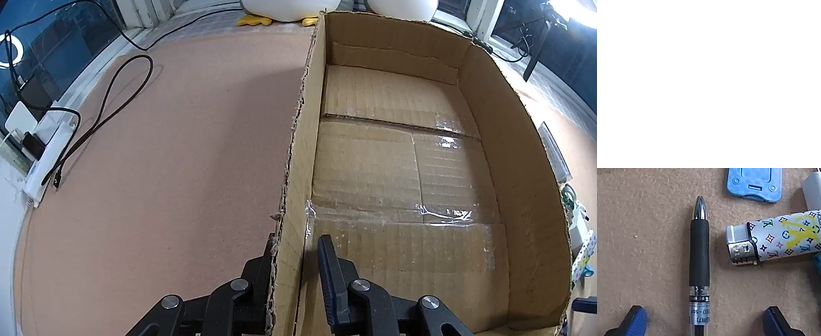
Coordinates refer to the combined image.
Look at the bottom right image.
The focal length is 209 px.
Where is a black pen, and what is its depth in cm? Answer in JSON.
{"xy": [699, 291], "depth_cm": 11.3}
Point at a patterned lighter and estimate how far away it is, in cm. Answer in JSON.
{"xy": [798, 235], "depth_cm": 10.3}
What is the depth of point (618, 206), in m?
0.13
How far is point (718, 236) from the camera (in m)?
0.13
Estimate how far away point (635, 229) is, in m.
0.13
